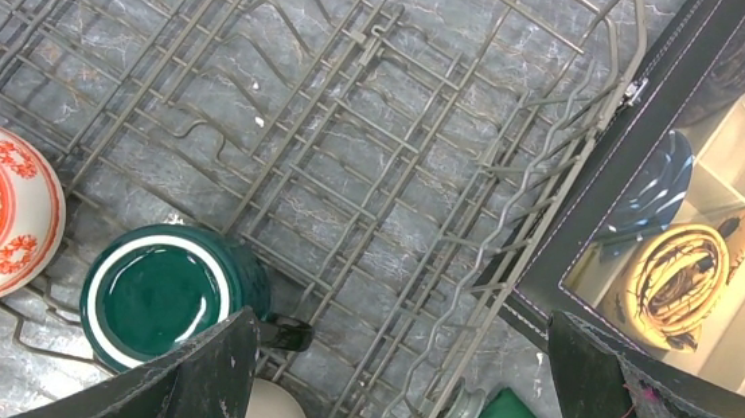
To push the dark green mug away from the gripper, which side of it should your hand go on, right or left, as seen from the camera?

Right.

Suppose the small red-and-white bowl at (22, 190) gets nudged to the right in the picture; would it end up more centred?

Yes.

